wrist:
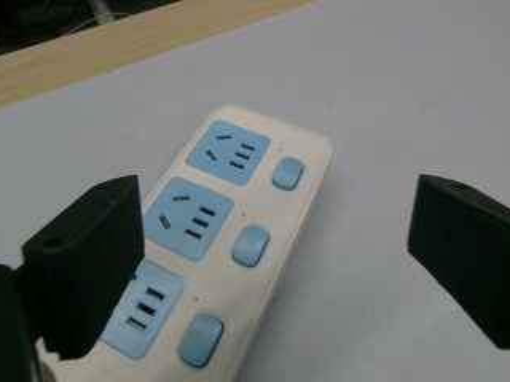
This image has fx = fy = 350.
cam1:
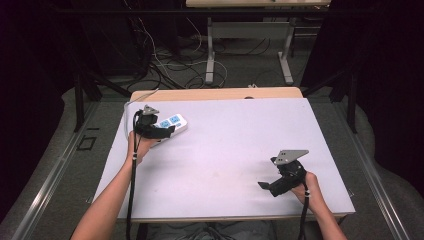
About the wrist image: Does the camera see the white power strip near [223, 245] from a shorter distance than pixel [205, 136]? Yes
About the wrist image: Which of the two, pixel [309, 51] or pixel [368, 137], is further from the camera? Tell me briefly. It's pixel [309, 51].
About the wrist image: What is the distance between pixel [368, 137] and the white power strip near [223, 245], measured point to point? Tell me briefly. It comes to 0.124 m.
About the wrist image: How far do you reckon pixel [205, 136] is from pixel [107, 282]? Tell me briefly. That's roughly 0.114 m.
